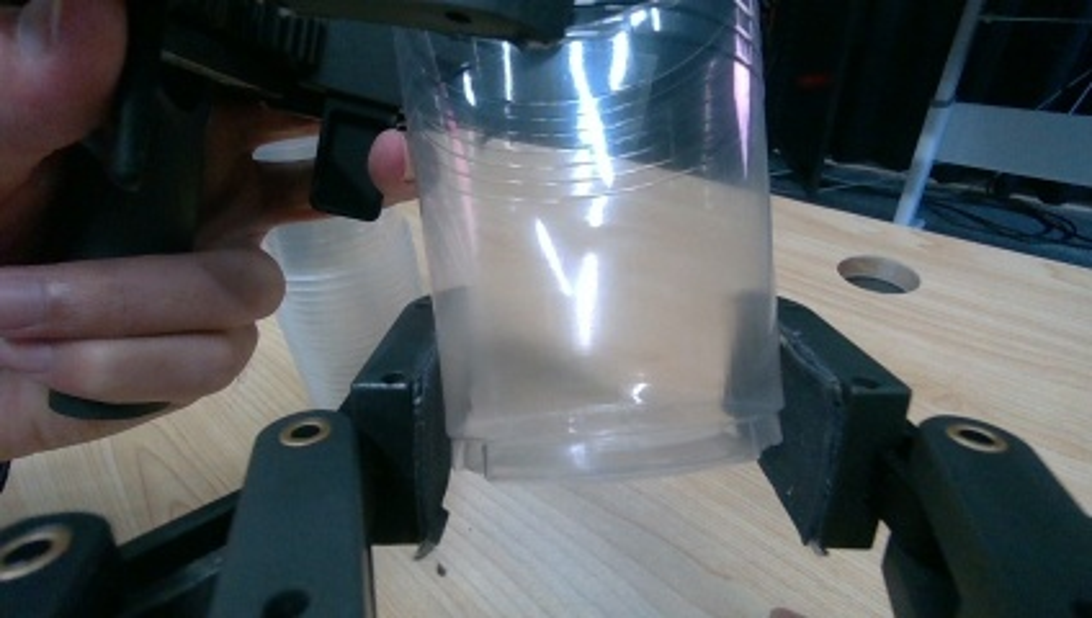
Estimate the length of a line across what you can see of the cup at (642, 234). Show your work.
Physical span ≈ 5.0 cm
Opposite edges: (425, 251), (771, 225)
Span in pixels = √((771 − 425)² + (251 − 225)²) = 347 px
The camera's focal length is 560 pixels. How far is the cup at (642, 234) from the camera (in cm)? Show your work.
Depth = focal length × physical span ÷ span in pixels = 560 × 5.0 ÷ 347 = 8.1 cm
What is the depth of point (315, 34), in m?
0.128
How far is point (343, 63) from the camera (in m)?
0.130
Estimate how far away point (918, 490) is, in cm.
6.7
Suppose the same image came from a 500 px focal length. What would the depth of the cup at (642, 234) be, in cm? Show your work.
Depth = focal length × physical span ÷ span in pixels = 500 × 5.0 ÷ 347 = 7.2 cm
